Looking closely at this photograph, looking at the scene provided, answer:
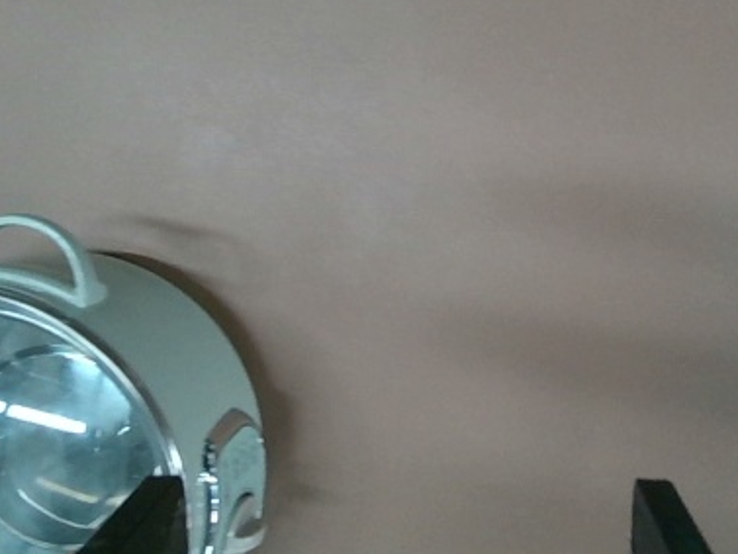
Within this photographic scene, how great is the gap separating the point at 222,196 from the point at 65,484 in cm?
20.7

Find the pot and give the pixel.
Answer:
(0, 423)

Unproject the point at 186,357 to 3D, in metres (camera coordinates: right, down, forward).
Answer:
(-0.101, 0.045, 0.445)

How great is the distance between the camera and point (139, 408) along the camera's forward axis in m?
0.395

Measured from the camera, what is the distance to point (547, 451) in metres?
0.504

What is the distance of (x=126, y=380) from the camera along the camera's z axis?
0.390 metres

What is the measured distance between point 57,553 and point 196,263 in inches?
7.83

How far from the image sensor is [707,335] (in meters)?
0.477

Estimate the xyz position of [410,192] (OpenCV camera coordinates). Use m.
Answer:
(0.028, -0.056, 0.497)

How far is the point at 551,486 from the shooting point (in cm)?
50.7

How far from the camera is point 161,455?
1.313 ft

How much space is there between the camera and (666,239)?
0.474 metres

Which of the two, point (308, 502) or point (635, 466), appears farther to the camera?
point (308, 502)

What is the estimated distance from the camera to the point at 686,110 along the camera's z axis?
461 mm

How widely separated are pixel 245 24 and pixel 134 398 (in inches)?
9.93

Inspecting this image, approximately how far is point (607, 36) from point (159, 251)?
1.079 feet

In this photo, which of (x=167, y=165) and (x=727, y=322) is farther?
(x=167, y=165)
